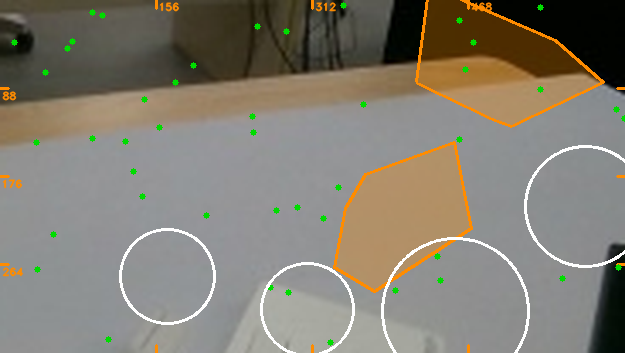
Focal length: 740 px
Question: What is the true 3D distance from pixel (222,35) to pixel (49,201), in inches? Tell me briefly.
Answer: 60.6 inches

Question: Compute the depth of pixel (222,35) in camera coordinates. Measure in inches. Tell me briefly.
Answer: Looks like 74.2 inches.

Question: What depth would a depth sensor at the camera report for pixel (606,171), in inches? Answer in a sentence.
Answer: I'd estimate 22.2 inches.

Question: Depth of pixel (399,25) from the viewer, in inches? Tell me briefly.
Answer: Around 68.6 inches.

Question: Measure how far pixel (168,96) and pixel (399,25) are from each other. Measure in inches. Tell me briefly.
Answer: Best guess: 48.7 inches.

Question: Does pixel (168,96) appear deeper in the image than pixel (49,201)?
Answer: yes

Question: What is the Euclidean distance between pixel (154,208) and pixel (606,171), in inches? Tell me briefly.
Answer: About 13.1 inches, straight-line.

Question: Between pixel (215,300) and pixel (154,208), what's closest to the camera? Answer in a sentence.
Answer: I'd say pixel (215,300).

